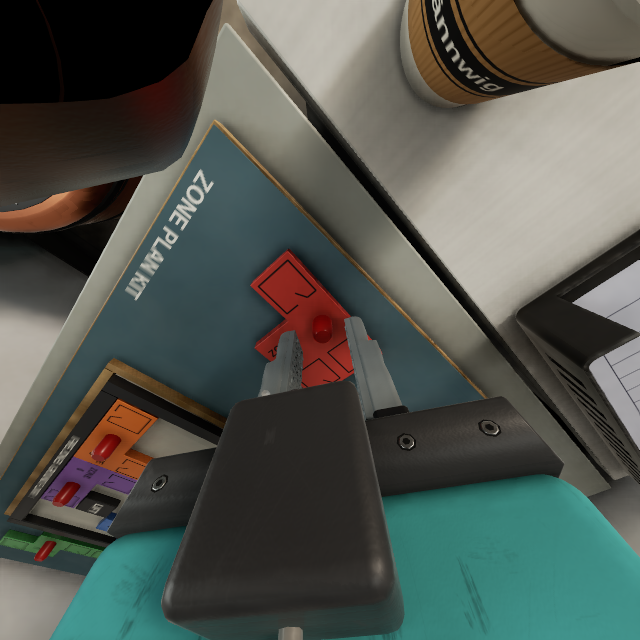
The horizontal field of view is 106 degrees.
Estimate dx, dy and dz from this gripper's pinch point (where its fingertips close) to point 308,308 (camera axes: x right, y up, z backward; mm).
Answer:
(-10, 19, -10)

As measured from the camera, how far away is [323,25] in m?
0.117

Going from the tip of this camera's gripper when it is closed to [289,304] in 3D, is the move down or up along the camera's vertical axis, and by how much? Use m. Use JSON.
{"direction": "up", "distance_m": 0.022}

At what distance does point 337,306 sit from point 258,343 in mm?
67

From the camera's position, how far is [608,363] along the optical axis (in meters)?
0.219

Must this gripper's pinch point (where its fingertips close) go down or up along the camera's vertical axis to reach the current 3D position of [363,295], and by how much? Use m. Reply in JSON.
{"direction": "up", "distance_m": 0.028}

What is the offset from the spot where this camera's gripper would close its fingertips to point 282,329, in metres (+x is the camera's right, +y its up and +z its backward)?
(-0.029, 0.004, -0.018)

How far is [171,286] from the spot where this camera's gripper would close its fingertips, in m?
0.111

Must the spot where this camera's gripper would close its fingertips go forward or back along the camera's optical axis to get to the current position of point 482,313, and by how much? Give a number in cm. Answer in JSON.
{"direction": "forward", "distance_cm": 3.8}

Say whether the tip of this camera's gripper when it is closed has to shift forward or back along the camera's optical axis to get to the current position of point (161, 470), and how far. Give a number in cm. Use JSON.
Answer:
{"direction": "back", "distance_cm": 8.5}

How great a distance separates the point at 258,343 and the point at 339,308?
68mm

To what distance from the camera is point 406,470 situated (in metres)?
0.057

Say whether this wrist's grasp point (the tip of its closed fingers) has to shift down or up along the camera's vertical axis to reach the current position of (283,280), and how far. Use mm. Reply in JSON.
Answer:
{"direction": "up", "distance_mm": 37}

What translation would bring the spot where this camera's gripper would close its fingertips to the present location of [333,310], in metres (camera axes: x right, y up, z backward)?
(0.008, 0.018, -0.011)

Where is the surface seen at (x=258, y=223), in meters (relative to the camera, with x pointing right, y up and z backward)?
(-0.038, 0.059, -0.148)

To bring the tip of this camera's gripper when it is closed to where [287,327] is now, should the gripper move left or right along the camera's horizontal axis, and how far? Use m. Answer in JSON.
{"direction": "left", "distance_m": 0.026}

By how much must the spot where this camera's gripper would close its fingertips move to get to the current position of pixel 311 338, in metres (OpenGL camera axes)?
(-0.008, -0.003, -0.022)

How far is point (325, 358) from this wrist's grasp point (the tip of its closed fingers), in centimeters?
3.7

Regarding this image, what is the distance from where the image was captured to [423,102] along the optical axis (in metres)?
0.131

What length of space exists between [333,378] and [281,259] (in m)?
0.106
